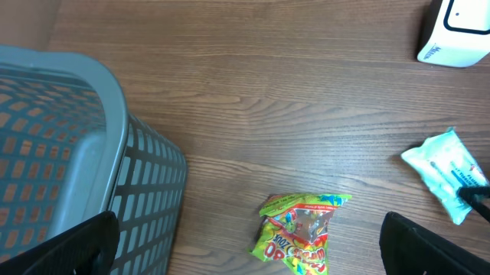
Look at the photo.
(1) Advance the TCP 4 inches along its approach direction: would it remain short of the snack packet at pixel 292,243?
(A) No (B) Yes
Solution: B
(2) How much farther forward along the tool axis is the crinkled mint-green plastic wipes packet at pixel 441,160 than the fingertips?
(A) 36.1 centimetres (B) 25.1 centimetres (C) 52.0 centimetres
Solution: B
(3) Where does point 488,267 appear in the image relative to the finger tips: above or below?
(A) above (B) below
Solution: B
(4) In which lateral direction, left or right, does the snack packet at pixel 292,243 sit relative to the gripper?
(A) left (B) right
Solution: B
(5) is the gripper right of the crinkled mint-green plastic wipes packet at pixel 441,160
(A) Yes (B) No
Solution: B
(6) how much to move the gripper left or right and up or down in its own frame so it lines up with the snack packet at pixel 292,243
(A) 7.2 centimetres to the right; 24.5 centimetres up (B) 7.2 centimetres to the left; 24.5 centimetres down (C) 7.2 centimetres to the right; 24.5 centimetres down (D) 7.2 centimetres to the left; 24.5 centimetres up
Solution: C
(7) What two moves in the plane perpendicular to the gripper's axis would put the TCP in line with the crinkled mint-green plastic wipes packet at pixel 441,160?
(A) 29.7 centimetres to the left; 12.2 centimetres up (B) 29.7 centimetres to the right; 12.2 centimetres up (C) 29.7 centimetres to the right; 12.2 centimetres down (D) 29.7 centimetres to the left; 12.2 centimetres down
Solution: C
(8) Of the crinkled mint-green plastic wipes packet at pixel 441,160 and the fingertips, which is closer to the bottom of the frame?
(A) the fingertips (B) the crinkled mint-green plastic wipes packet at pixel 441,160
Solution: A
